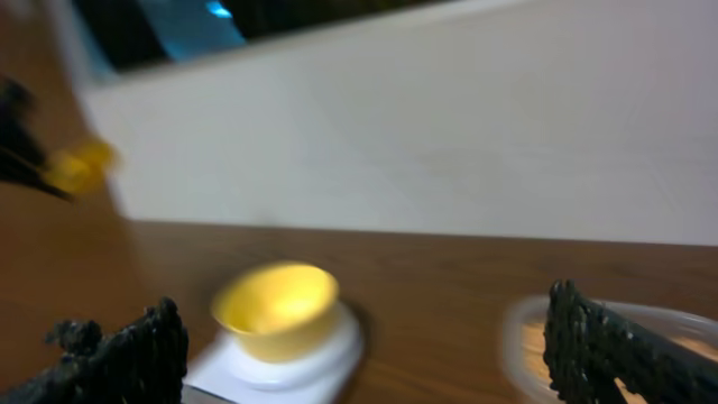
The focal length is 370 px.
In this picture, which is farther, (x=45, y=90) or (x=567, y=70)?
(x=45, y=90)

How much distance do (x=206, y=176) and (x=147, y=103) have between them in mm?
210

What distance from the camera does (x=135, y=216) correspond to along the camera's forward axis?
97.7cm

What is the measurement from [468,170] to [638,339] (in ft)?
1.805

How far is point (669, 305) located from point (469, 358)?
0.226 metres

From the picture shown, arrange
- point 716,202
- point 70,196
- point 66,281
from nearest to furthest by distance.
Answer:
point 70,196 < point 716,202 < point 66,281

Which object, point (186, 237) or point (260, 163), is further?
point (186, 237)

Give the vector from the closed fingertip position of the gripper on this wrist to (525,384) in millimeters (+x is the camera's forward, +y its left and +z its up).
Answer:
(177, -128, -104)

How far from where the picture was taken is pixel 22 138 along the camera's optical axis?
0.319 meters

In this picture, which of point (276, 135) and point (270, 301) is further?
point (276, 135)

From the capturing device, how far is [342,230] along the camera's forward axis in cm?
70.4

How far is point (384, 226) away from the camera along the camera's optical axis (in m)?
0.689

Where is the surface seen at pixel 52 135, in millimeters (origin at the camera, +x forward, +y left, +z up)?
(860, 723, 154)

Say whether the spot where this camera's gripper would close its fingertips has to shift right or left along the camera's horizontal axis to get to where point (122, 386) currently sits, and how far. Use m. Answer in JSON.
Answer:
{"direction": "left", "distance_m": 0.047}

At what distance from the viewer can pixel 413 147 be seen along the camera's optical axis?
614 mm

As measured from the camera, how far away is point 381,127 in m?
0.622

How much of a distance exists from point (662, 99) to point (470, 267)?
13.04 inches

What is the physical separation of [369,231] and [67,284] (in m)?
0.565

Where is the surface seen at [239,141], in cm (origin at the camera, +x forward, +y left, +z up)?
(75.2, 24.0, 12.0)

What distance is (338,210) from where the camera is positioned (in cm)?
71.7

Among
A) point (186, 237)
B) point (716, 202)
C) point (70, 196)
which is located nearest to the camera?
point (70, 196)

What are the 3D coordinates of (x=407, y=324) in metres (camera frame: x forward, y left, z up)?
(0.421, -0.061, -0.145)

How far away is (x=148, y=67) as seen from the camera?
2.582 feet

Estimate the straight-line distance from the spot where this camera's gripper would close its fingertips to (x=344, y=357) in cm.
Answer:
29.7

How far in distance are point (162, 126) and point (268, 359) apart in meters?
0.676

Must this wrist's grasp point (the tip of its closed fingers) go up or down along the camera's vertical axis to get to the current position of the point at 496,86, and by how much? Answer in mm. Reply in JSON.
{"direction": "up", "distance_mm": 201}

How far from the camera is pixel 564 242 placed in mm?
534
